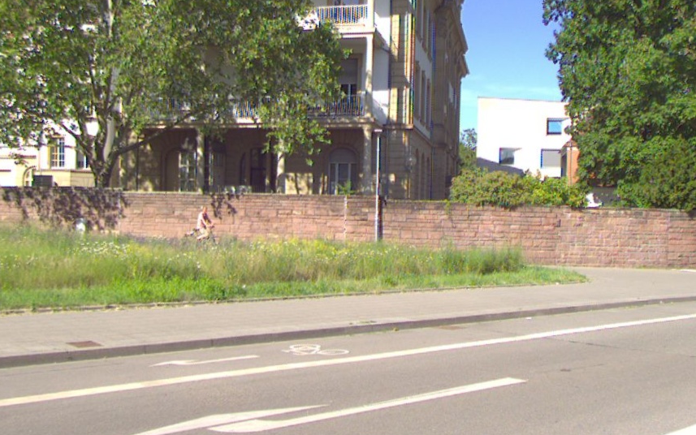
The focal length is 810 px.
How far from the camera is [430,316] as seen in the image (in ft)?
44.5

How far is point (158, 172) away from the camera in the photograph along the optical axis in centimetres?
4529

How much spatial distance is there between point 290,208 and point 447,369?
21.8 meters

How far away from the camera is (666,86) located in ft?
114

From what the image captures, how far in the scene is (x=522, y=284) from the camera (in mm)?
19854

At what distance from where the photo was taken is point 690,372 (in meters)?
9.18

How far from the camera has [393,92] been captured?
140 ft

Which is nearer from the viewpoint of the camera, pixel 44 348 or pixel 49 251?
pixel 44 348

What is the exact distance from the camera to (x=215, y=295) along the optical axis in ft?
46.1

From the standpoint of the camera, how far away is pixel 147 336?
10131 millimetres

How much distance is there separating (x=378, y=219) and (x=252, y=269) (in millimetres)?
13369

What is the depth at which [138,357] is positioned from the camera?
9283 millimetres

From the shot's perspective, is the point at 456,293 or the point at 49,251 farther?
the point at 456,293

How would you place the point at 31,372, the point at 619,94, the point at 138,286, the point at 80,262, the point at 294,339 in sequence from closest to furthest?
the point at 31,372, the point at 294,339, the point at 138,286, the point at 80,262, the point at 619,94

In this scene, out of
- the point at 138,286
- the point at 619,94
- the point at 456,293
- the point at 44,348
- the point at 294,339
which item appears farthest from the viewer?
the point at 619,94

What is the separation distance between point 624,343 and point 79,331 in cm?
749

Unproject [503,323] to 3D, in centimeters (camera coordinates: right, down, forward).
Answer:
(260, 173, 1374)

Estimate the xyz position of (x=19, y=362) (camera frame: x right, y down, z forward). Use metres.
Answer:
(-3.64, 1.54, 8.67)

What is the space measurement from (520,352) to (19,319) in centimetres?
676

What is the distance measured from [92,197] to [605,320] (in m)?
23.3

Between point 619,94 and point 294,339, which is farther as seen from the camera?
point 619,94

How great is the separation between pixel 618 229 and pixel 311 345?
23.6 m

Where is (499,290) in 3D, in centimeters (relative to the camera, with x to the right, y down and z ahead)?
(333, 155, 1814)
